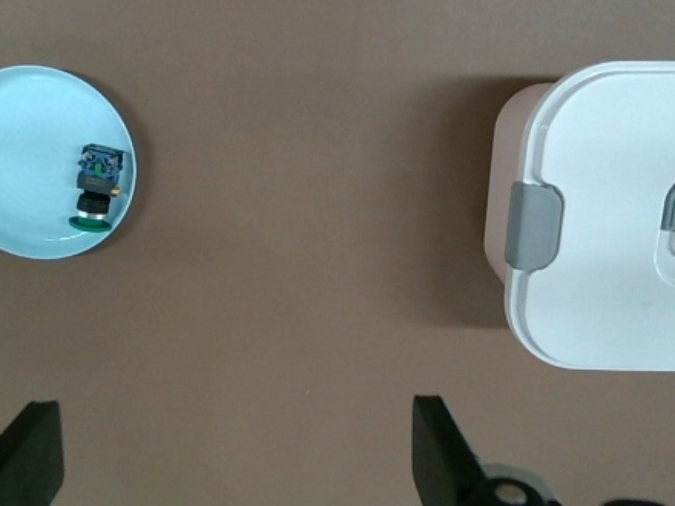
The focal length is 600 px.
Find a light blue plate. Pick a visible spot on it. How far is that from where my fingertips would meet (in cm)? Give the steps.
Where the fingertips would meet: at (240, 407), depth ~ 16.4 cm
Light blue plate: at (16, 131), depth ~ 56.3 cm
Forward = object depth - fingertip depth = 56.3 - 16.4 = 39.9 cm
Right of the fingertips ~ -23.9 cm
Down from the fingertips ~ -11.2 cm
Straight-line distance = sqrt(forward**2 + right**2 + down**2) = sqrt(39.9**2 + (-23.9)**2 + (-11.2)**2) = 47.8 cm
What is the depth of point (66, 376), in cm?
62.7
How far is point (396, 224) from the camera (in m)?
0.591
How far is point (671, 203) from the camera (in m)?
0.428
